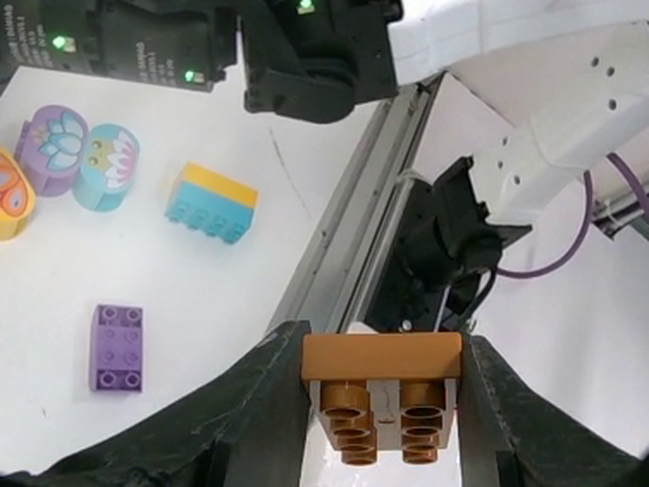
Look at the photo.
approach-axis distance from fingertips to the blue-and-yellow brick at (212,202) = 30 centimetres
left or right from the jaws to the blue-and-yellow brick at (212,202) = left
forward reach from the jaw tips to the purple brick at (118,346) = 17 centimetres
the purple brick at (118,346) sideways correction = left: 20 centimetres
